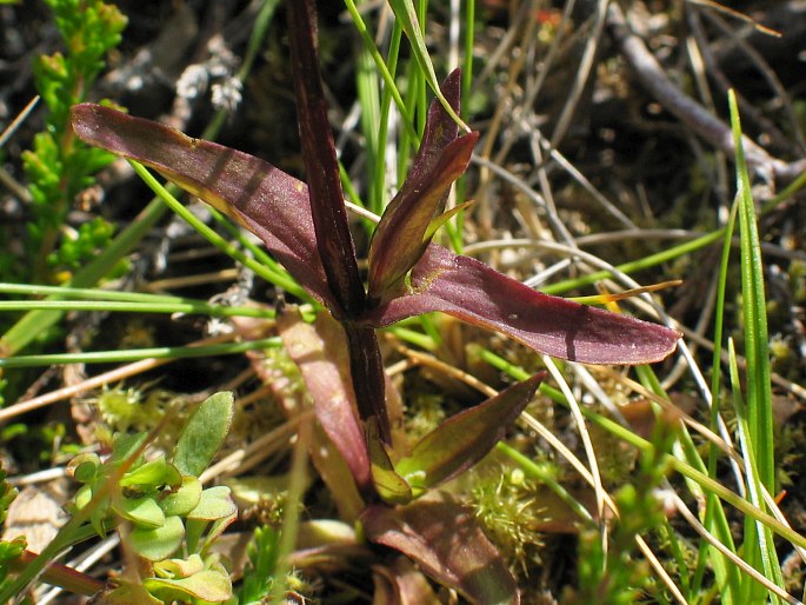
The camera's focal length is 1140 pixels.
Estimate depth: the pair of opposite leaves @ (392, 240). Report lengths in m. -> Roughly 0.086 m from the viewpoint.
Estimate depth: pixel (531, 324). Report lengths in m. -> Roughly 0.090 m from the viewpoint.
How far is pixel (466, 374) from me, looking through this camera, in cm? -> Around 11.6 cm.
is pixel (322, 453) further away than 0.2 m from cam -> no
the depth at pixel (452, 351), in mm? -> 118 mm from the camera.
